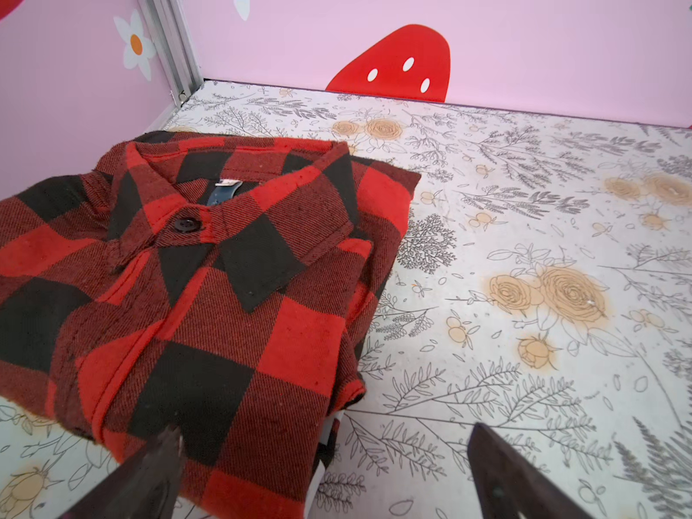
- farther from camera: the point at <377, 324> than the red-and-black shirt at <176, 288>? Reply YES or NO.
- YES.
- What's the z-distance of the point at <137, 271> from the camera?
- 14.1 cm.
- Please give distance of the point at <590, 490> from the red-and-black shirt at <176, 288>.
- 21.3 cm.
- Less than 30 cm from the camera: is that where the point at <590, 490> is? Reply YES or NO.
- YES.
